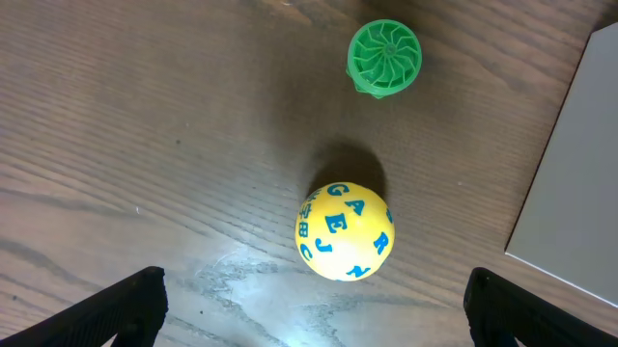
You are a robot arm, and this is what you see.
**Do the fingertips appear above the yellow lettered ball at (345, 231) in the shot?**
No.

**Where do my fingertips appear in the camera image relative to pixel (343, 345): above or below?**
Above.

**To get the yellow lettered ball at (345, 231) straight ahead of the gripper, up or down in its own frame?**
Down.

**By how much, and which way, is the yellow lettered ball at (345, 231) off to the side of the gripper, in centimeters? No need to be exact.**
Right by 2 cm.

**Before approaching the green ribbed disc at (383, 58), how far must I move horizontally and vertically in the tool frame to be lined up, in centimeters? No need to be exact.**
Right by 5 cm / up by 5 cm.

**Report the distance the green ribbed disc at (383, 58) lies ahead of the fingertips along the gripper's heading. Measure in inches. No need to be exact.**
About 6 in.

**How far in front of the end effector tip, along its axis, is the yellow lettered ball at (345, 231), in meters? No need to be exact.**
About 0.08 m.

